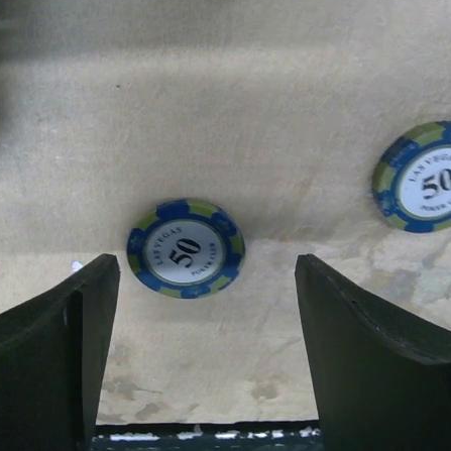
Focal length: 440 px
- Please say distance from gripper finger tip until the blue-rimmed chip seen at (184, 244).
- 0.010 m, roughly.
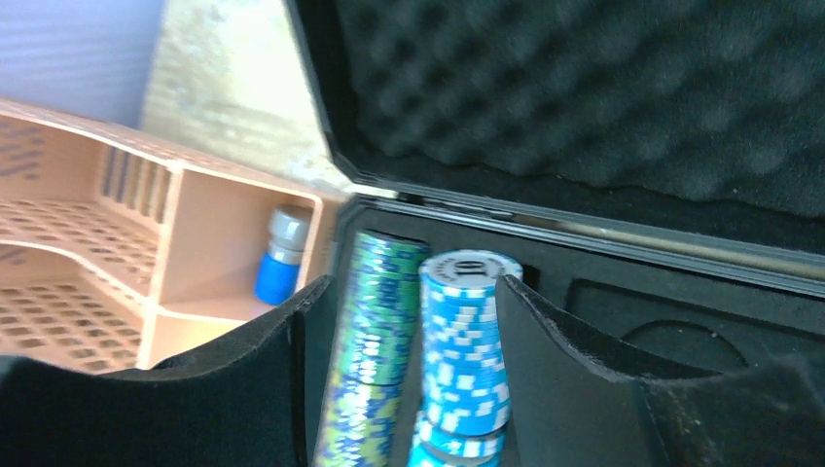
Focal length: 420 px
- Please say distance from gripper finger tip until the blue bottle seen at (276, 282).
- 0.155 m, roughly.
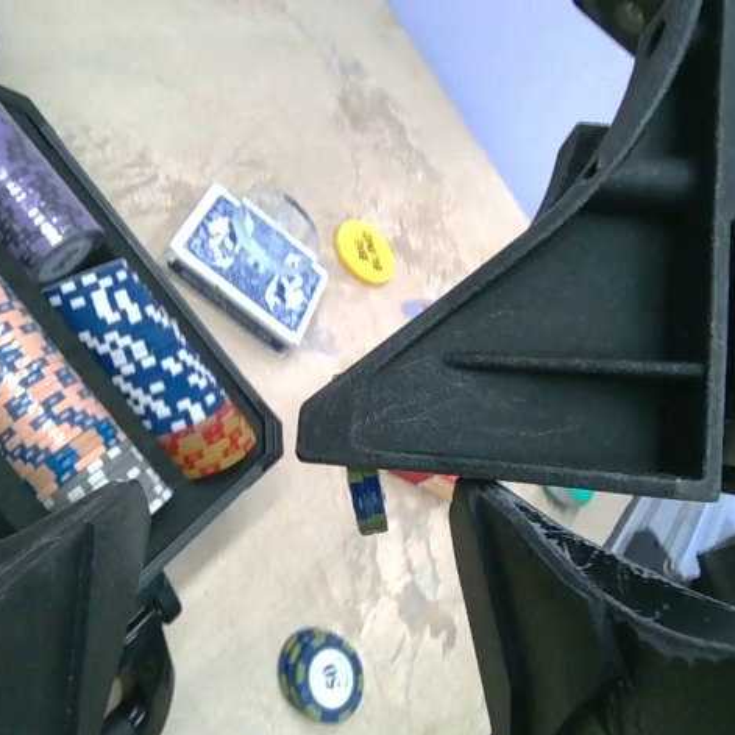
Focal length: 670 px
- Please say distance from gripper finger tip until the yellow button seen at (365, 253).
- 0.354 m, roughly.
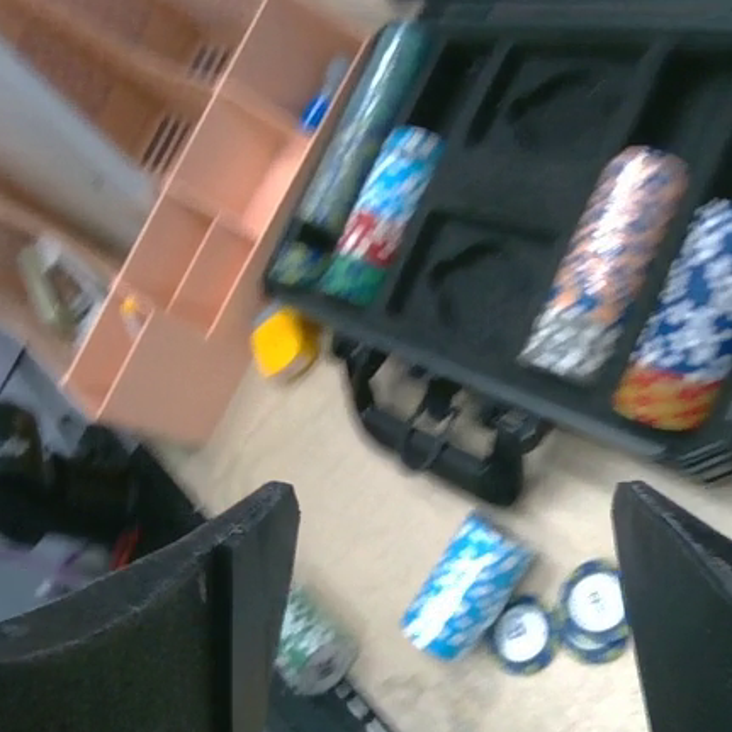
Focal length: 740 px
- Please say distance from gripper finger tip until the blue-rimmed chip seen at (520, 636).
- 0.245 m, roughly.
